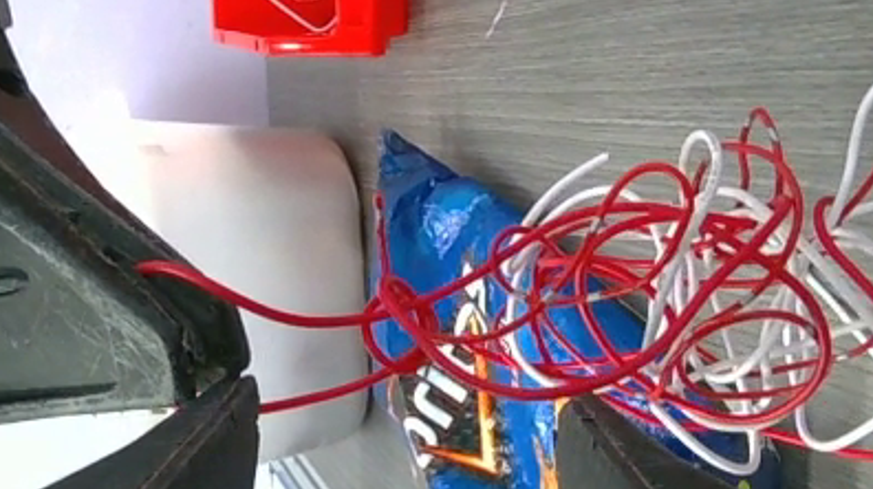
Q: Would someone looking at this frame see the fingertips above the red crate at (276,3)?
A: No
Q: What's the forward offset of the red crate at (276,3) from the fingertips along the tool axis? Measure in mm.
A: 387 mm
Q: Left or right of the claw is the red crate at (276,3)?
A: Left
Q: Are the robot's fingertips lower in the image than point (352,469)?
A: No
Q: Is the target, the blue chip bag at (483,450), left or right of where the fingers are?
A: Right
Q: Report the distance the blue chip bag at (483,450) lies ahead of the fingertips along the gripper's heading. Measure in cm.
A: 11.5 cm
